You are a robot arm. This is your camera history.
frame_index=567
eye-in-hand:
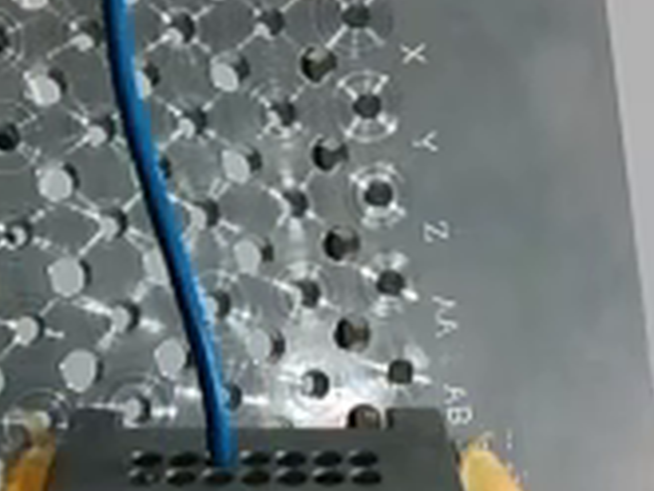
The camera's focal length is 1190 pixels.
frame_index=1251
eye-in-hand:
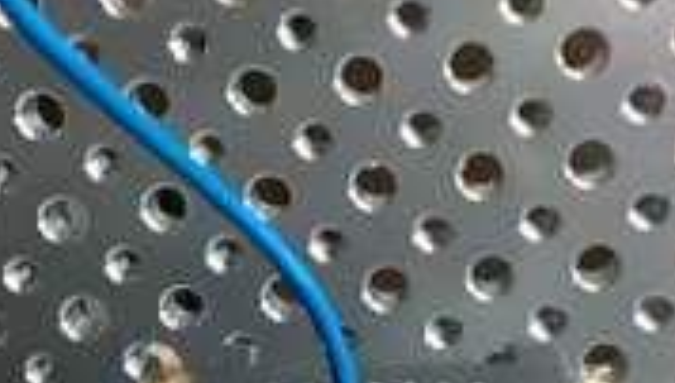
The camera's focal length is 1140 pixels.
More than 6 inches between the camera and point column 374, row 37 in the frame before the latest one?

yes

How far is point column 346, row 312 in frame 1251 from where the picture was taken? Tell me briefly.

Roughly 8.6 inches from the viewpoint.

